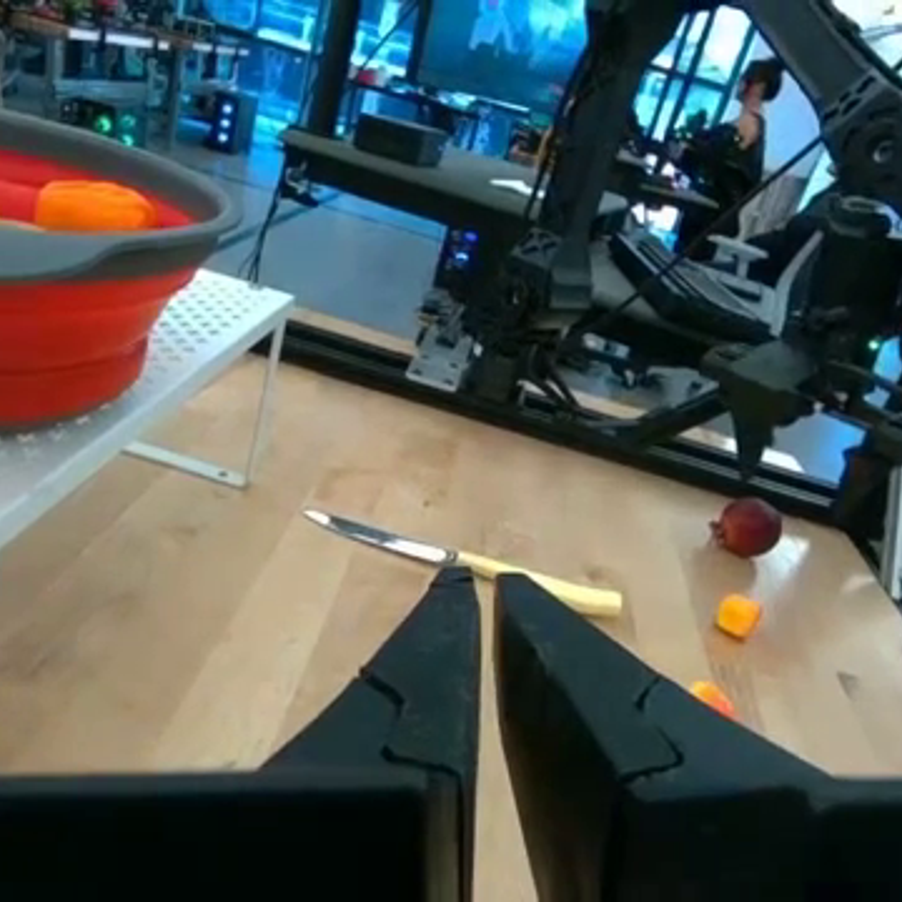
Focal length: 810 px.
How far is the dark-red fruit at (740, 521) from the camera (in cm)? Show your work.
Actual span ≈ 4.8 cm
Endpoints: (724, 507), (772, 548)
Span in the image = √((772 − 724)² + (548 − 507)²) = 63 px
Distance = focal length × actual span / span in the image = 810 × 4.8 / 63 = 61.7 cm
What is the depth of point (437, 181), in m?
1.191
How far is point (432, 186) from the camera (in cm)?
117.5
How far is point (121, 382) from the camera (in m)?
0.301
